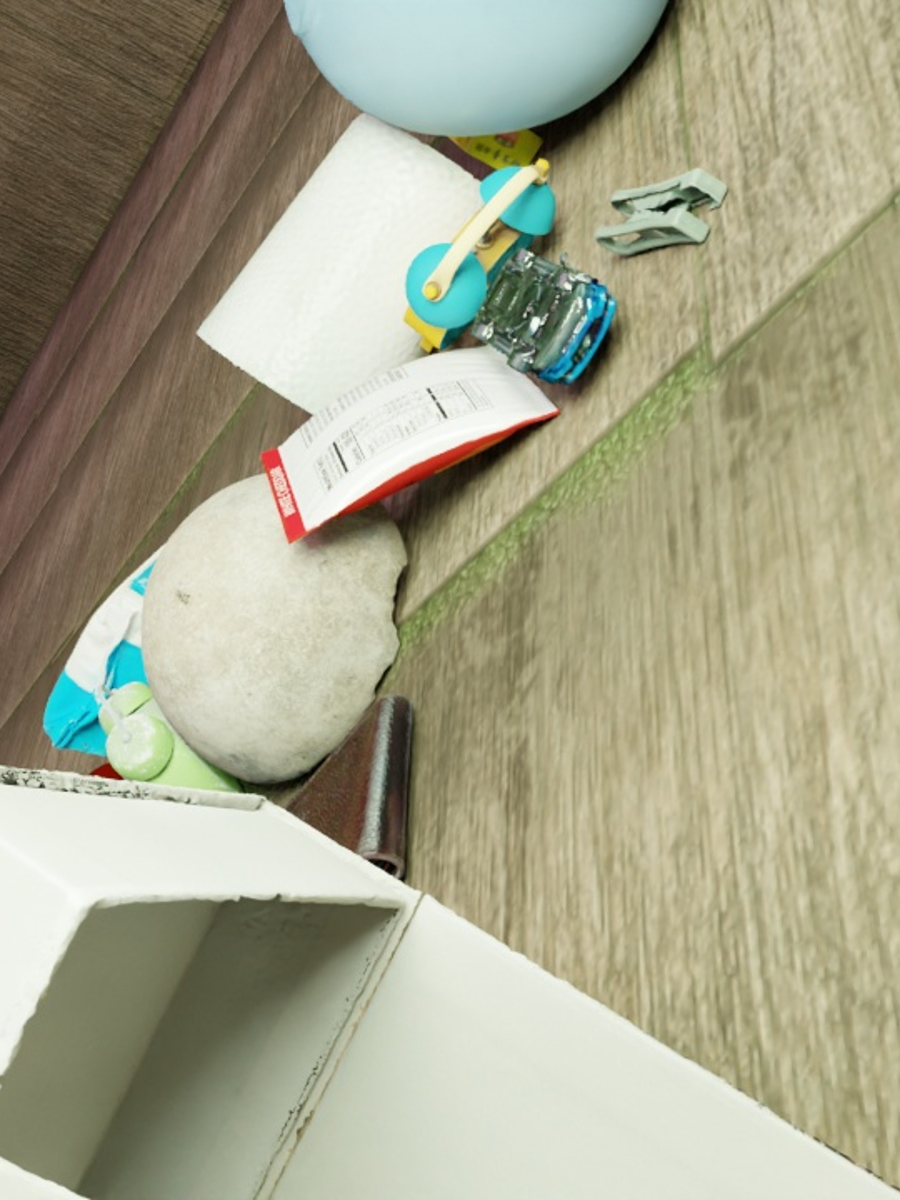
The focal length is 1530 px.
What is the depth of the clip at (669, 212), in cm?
69.6
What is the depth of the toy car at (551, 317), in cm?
72.9
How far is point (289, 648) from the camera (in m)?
0.790
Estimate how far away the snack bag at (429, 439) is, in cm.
79.1
